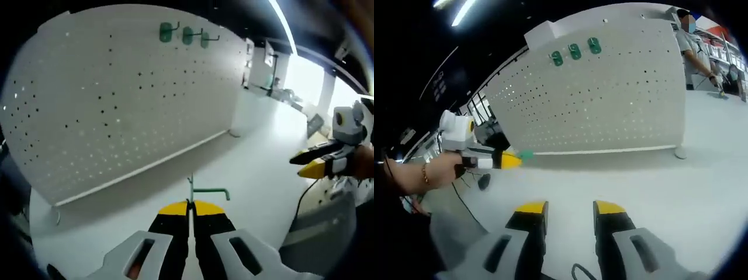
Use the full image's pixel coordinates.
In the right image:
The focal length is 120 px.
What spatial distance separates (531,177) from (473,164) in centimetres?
24.9

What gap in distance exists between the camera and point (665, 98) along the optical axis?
233 millimetres

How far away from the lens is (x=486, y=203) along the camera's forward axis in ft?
1.172

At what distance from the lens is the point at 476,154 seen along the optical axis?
0.667ft

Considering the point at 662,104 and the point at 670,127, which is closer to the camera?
the point at 662,104

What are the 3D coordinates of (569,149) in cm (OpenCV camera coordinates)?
(0.5, 2.4, 45.6)

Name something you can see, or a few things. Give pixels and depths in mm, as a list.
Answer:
- pegboard (607, 99): 301 mm

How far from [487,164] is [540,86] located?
0.268m

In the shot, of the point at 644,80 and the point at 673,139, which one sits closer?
the point at 644,80

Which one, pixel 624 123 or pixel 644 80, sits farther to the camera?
pixel 624 123

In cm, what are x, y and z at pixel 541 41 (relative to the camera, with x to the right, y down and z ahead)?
(-61.2, -233.8, 208.4)

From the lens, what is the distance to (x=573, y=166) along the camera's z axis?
0.399m

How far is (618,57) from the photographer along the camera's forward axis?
0.743 ft

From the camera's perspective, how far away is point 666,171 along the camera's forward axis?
0.242m

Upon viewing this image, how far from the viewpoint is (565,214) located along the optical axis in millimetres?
258

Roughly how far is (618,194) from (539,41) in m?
3.182

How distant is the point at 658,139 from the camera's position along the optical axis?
303mm

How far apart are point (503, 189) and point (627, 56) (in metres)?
0.582
